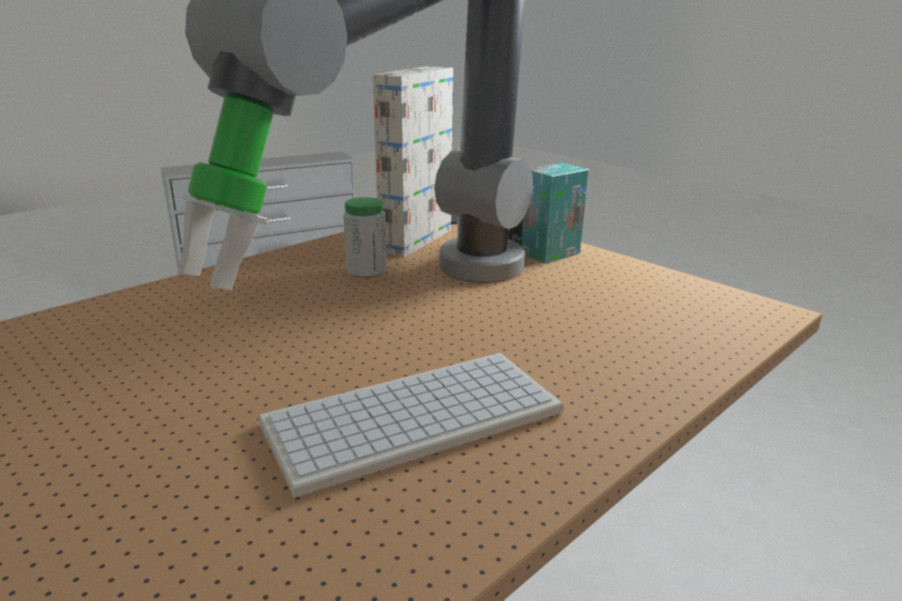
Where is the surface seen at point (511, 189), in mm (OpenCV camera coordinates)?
(94, -172, 1031)

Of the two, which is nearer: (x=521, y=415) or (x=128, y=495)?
(x=128, y=495)

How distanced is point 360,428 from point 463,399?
0.390ft

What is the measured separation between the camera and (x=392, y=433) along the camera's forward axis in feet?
2.191

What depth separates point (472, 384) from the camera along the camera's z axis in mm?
755

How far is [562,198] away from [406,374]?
47.3 centimetres

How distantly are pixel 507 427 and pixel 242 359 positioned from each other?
35.3 centimetres

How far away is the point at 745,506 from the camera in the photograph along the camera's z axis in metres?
1.981

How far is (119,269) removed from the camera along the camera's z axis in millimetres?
3637

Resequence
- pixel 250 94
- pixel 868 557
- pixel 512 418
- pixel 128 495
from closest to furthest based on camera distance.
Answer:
pixel 128 495 → pixel 250 94 → pixel 512 418 → pixel 868 557

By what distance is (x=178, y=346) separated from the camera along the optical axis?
0.862m

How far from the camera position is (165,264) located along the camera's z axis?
12.170 ft

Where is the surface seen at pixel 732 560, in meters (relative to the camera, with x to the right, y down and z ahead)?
(0.755, 0.697, 1.789)

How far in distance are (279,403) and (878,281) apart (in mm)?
3816

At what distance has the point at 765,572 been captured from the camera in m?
1.752

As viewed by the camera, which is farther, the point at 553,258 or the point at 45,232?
the point at 45,232

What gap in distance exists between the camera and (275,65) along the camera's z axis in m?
0.626

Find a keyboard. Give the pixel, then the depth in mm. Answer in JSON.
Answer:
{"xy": [401, 421], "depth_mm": 690}
